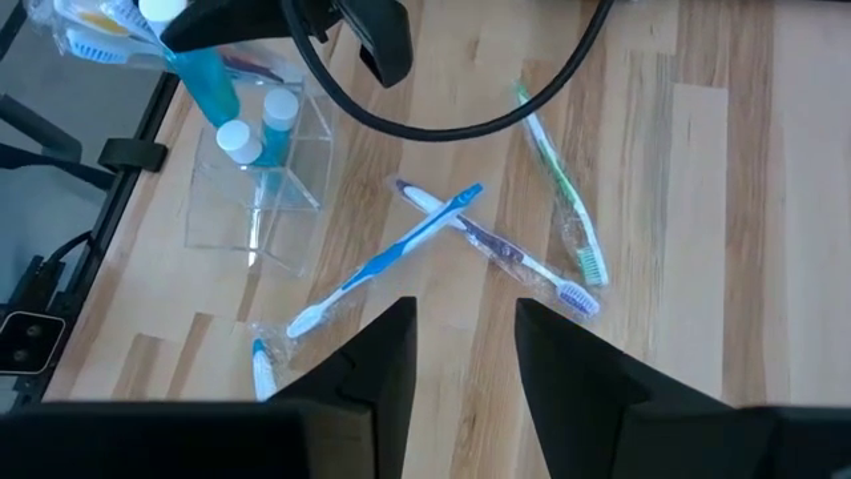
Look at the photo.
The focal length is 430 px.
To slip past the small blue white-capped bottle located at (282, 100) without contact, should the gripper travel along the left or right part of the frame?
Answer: right
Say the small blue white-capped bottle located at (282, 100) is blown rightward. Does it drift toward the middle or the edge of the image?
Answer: the middle
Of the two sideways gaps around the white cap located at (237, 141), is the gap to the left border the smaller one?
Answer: yes
